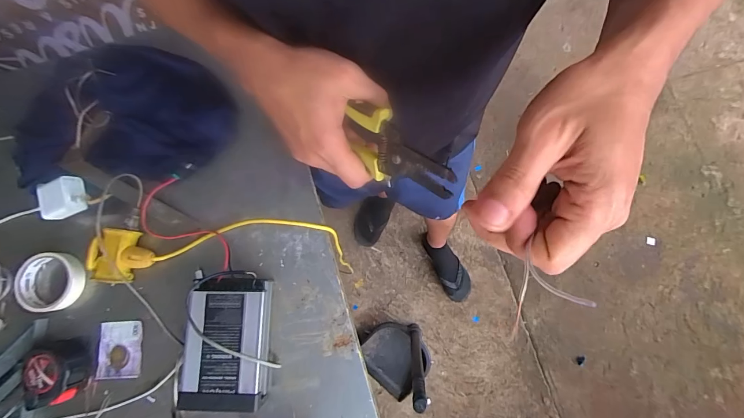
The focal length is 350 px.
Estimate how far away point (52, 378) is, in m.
0.512
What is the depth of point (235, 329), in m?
0.484
